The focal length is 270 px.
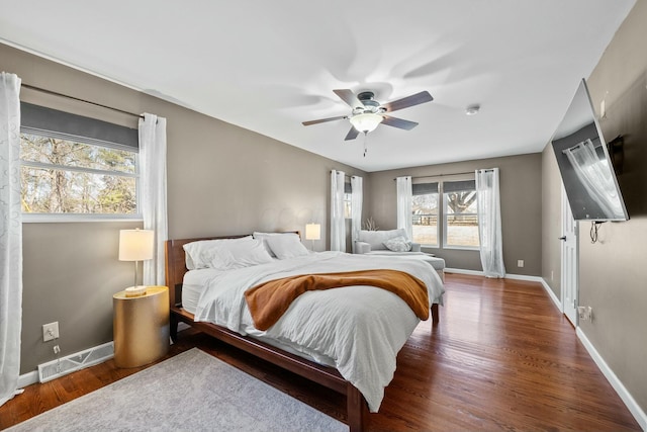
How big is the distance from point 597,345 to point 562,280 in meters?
1.48

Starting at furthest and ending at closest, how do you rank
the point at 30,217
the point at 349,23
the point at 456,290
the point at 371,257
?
the point at 456,290 > the point at 371,257 > the point at 30,217 > the point at 349,23

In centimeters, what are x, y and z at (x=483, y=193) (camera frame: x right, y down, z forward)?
(331, -46, 548)

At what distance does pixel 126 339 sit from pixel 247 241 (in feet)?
4.75

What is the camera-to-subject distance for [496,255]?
5.34 metres

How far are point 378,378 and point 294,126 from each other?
317cm

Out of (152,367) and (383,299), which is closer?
(383,299)

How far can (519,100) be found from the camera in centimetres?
284

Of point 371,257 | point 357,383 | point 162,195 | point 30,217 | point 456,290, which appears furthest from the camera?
point 456,290

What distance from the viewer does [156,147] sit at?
2.70 meters

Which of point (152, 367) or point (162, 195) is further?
point (162, 195)

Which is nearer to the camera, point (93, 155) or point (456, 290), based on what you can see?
point (93, 155)

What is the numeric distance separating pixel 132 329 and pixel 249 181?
87.4 inches

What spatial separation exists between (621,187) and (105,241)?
405 cm

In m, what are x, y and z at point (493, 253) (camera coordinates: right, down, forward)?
(3.43, 0.75, 5.35)

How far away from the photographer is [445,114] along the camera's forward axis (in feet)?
10.5

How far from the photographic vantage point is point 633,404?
162 cm

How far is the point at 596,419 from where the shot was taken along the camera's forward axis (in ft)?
5.27

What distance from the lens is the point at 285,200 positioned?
4445 millimetres

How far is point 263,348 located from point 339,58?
7.51 ft

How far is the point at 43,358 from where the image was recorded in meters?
2.10

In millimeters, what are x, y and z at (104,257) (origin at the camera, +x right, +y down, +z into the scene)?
(-2005, 380, 2432)

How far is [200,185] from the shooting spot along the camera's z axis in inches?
126
